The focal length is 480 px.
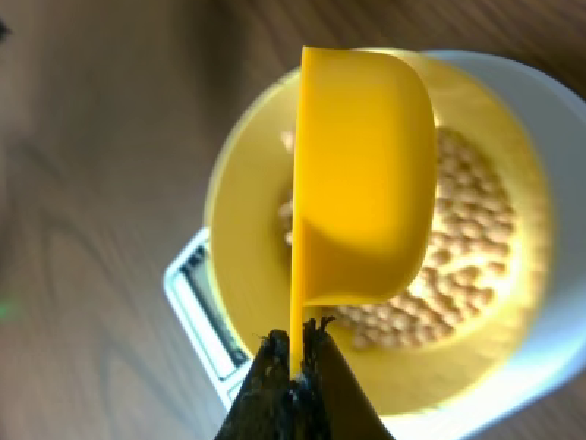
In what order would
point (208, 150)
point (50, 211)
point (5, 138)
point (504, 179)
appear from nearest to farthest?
point (504, 179), point (208, 150), point (50, 211), point (5, 138)

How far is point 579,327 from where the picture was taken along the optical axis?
0.163 metres

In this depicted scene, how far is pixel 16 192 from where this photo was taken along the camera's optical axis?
397mm

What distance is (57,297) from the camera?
1.189 feet

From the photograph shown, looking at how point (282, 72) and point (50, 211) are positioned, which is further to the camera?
point (50, 211)

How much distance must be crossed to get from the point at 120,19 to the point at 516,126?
30.5 cm

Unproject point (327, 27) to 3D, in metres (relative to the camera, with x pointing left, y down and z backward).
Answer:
(-0.019, -0.105, -0.255)

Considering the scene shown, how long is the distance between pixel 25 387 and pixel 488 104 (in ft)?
1.314

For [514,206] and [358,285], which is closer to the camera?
[358,285]

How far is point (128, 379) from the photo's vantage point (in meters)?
0.321

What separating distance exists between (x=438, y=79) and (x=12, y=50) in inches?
16.06

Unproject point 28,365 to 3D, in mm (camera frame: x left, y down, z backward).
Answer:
(212, 117, -378)

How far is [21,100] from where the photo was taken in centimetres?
39.9

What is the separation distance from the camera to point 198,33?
300 mm

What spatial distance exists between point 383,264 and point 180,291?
201 mm

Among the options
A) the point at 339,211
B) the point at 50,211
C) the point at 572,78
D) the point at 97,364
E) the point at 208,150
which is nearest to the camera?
the point at 339,211

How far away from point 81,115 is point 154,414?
0.223m

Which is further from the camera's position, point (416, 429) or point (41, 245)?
point (41, 245)

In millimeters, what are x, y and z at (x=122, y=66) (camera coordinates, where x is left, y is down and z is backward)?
(123, -110, -335)

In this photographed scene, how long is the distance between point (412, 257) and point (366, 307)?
0.090 m

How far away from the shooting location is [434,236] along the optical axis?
0.589 ft

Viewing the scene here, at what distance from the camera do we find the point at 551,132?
16.7cm

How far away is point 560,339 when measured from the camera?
166 mm
